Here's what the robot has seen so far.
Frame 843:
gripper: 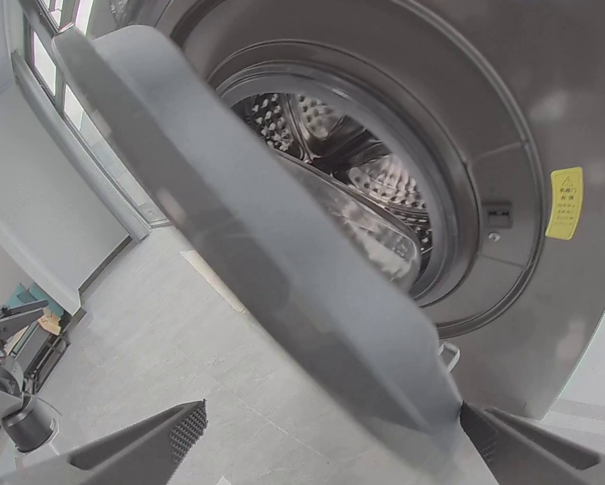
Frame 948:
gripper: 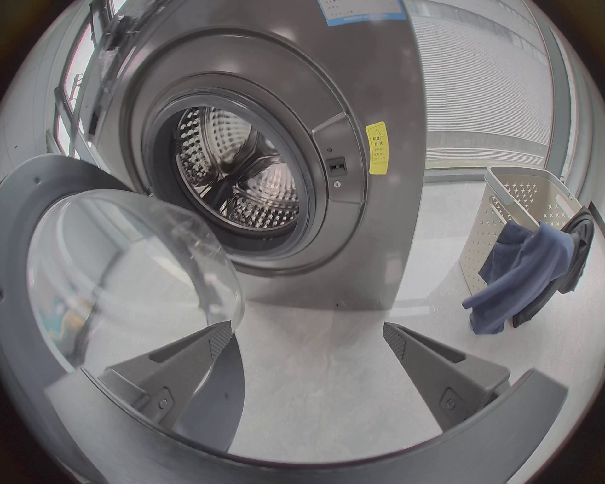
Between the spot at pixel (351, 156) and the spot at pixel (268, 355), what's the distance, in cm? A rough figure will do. 59 centimetres
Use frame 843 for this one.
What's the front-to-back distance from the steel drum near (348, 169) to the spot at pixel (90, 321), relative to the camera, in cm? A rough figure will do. 143 centimetres
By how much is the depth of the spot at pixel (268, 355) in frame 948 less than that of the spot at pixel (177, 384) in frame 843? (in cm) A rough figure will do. 43 centimetres
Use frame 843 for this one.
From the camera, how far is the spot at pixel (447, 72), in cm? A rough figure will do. 13 centimetres
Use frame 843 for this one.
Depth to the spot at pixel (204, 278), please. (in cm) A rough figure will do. 145 centimetres
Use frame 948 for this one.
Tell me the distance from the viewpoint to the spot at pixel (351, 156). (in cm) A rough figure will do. 16 centimetres
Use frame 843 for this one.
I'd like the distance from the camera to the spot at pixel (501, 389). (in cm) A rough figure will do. 32 centimetres
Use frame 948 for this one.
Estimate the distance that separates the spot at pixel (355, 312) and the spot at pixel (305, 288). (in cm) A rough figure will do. 21 centimetres
